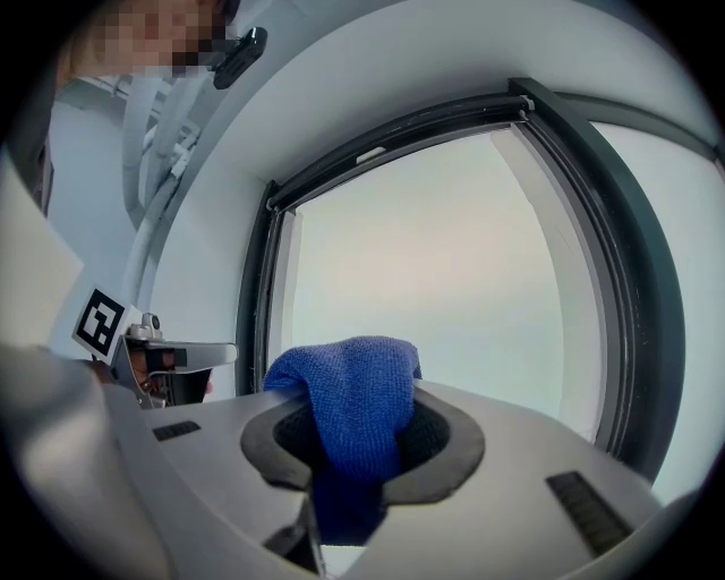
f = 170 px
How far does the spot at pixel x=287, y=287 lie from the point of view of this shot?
In camera coordinates, the spot at pixel x=287, y=287 has a depth of 534 millimetres.
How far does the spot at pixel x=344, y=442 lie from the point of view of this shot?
In camera coordinates, the spot at pixel x=344, y=442 has a depth of 62 millimetres.
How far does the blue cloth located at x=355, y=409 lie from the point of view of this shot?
In camera coordinates, the blue cloth located at x=355, y=409 has a depth of 69 millimetres.
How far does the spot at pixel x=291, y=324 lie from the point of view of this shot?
In camera coordinates, the spot at pixel x=291, y=324 has a depth of 491 millimetres.
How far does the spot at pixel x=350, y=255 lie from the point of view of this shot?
In camera coordinates, the spot at pixel x=350, y=255 has a depth of 436 millimetres.
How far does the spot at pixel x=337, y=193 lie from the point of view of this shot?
In camera coordinates, the spot at pixel x=337, y=193 has a depth of 516 millimetres.
